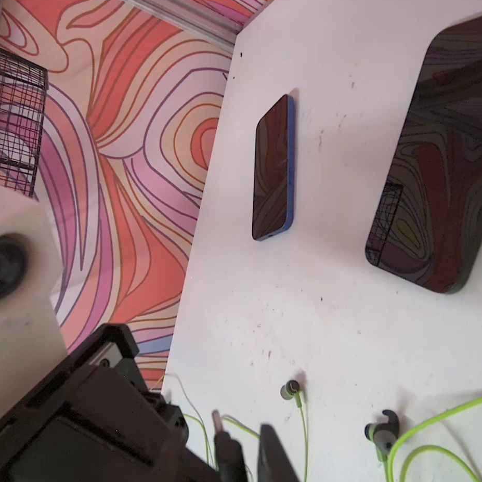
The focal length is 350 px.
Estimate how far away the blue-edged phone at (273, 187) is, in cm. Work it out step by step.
Real span ≈ 15.2 cm
Edges: (271, 235), (277, 101)
Apparent span = √((277 - 271)² + (235 - 101)²) = 134 px
Distance from the camera = focal length · real span / apparent span = 350 · 15.2 / 134 = 39.7 cm
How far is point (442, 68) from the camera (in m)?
0.227
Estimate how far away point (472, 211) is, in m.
0.195
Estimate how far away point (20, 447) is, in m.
0.111
